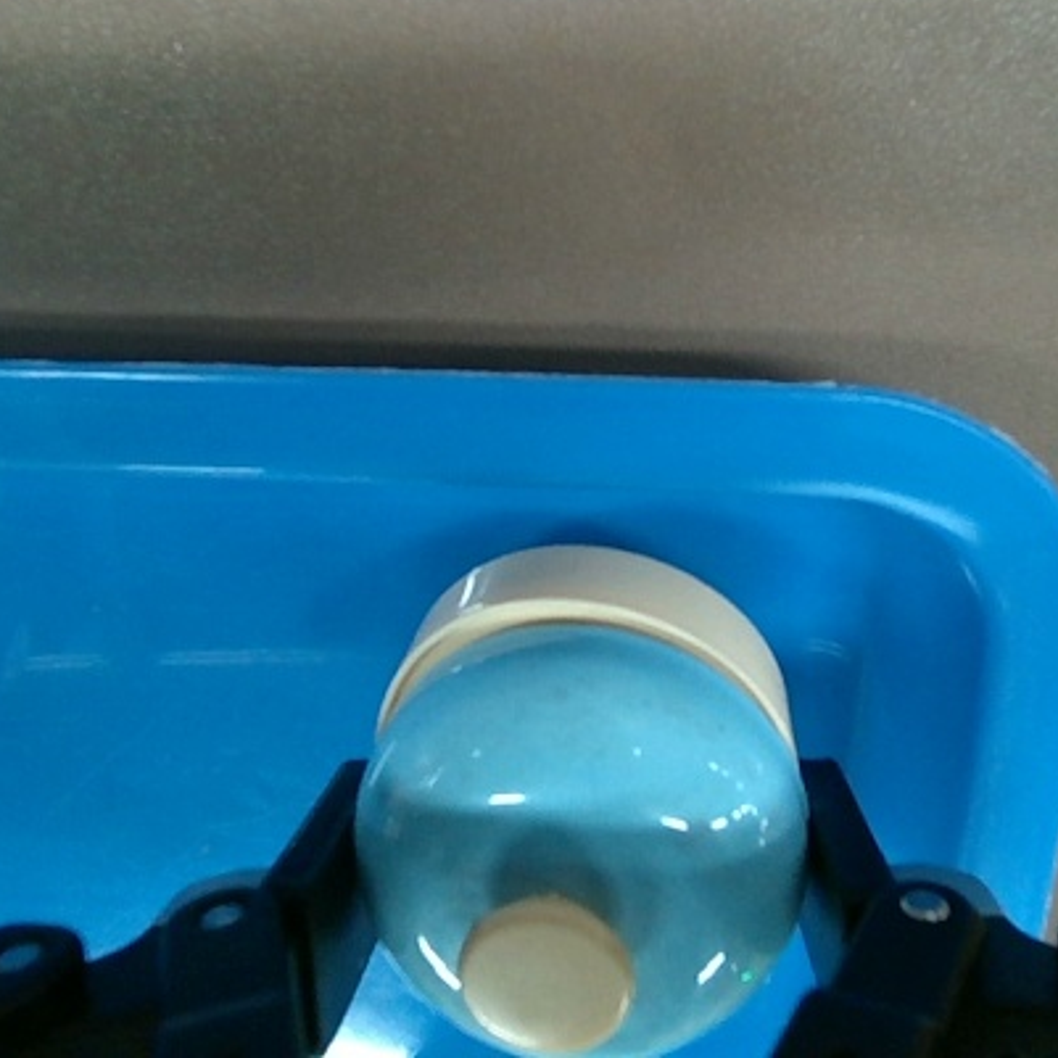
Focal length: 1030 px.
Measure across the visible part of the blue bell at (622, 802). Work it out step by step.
Actual size ≈ 5.5 cm
Edge pixels: (360, 802), (806, 802)
Apparent size = 806 − 360 = 446 px
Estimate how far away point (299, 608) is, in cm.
16.3
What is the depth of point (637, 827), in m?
0.113
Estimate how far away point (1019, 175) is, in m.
0.142
